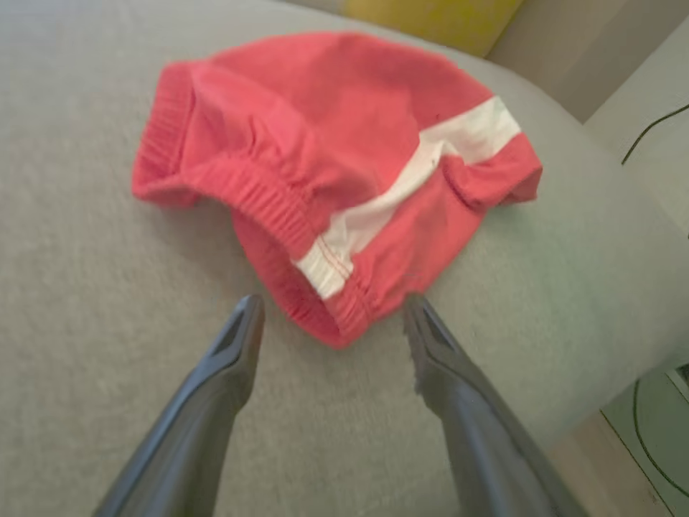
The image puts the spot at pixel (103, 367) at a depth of 4.8 inches.
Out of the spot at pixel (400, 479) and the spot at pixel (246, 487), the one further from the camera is the spot at pixel (400, 479).
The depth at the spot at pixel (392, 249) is 6.4 inches.
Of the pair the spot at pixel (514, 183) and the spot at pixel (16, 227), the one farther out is the spot at pixel (514, 183).
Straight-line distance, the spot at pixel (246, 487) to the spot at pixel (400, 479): 2.8 inches.
